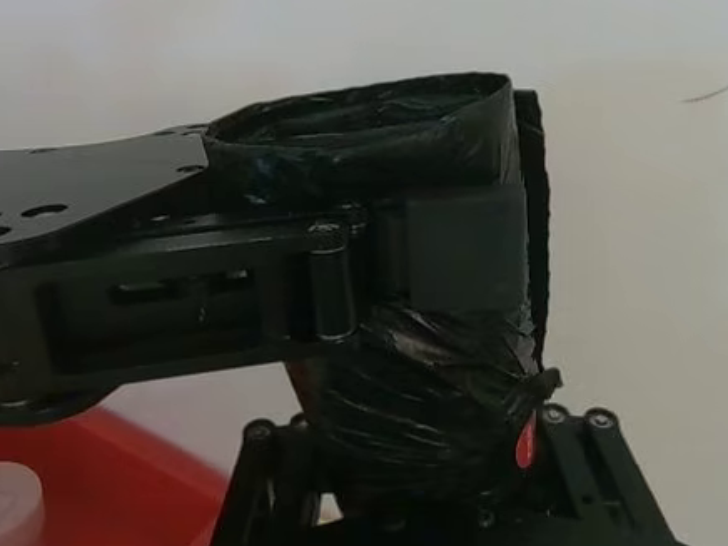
From where this photo was taken, how far away is the roll near (423, 399)?
1. 7.5 inches 2. 4.6 inches
2
What's the depth to the spot at pixel (700, 344)?
1. 4.6 inches 2. 45.1 inches 3. 9.9 inches 4. 21.1 inches
3
Going by depth from the camera, is the spot at pixel (722, 70) the nearer one relative to the spot at pixel (309, 199)?
1. No 2. Yes
1
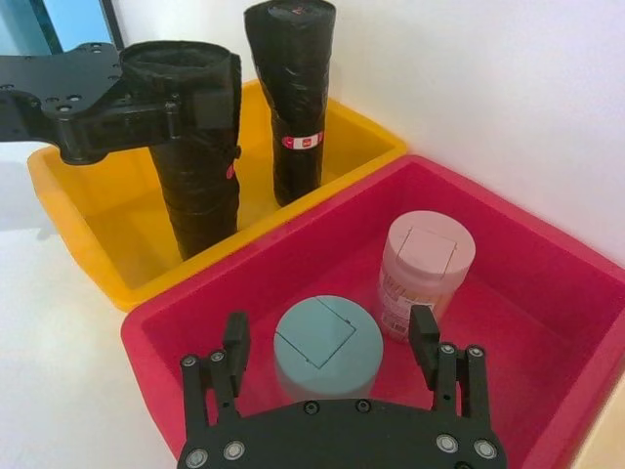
From where this photo was taken, how far away is the labelled roll near (294, 78)?
1. 2.2 inches 2. 4.6 inches 3. 9.7 inches
3
What's the depth to the spot at pixel (264, 296)?
1. 10.0 inches 2. 14.9 inches 3. 4.5 inches 4. 6.7 inches
1
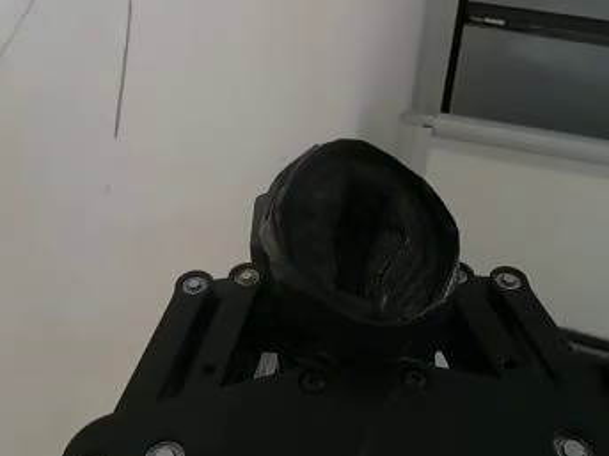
From where this photo was taken, how far away is the spot at pixel (467, 62)?
1. 129.7 inches 2. 76.7 inches 3. 45.3 inches 4. 26.8 inches
3
What's the depth to the spot at pixel (412, 84)?
1. 80.2 inches 2. 45.1 inches
2
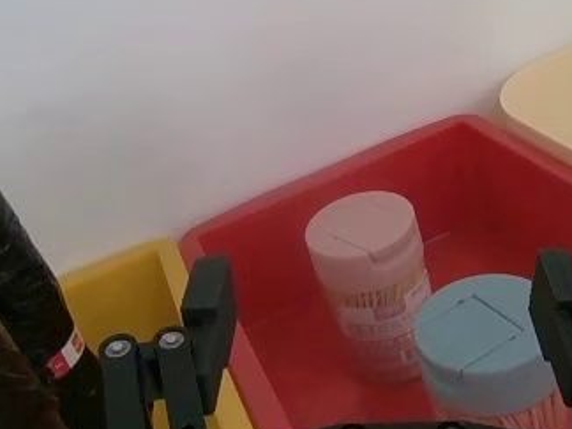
From where this photo was taken, how far away is the small red-and-white label near (66, 355)?
1. 19.4 inches 2. 6.0 inches 3. 10.8 inches 4. 35.0 inches
3
What's the depth to the spot at pixel (350, 135)?
1. 25.5 inches 2. 15.5 inches
2
